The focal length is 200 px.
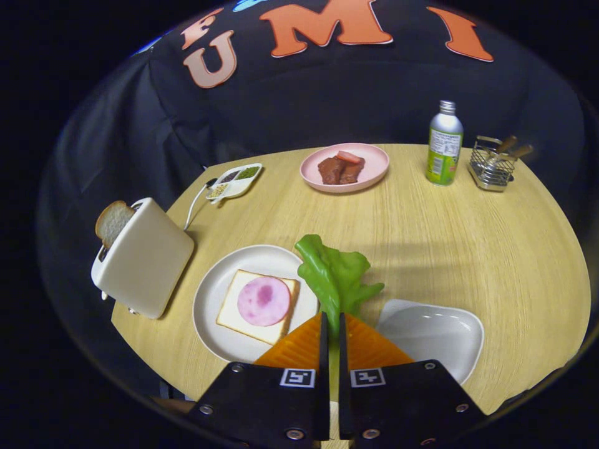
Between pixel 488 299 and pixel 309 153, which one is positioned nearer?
pixel 488 299

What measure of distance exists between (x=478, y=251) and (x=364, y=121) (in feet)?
1.74

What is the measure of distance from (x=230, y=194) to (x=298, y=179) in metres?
0.19

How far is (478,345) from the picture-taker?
120 mm

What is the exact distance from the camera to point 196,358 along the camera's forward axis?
23.7 cm

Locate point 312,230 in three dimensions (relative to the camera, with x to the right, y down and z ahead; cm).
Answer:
(2.2, 1.2, 35.7)

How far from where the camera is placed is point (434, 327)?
0.17 metres

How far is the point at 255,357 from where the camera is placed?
20.3 cm

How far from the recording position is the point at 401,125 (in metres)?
0.49

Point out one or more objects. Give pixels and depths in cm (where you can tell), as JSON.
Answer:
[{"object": "leafy greens", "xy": [334, 274]}, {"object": "pink ham round", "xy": [264, 301], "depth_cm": 23.5}, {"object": "bread slice", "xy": [241, 315], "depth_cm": 23.0}]

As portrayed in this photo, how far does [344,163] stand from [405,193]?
15.6 centimetres

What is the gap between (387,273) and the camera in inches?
9.97

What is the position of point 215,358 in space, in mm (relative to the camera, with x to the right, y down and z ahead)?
(-143, 229, 230)

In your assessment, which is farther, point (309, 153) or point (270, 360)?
point (309, 153)

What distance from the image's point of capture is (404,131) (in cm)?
50.1

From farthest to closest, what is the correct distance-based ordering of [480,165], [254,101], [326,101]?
[254,101], [326,101], [480,165]

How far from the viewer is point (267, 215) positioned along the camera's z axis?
430 millimetres

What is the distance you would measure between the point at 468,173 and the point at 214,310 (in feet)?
1.89
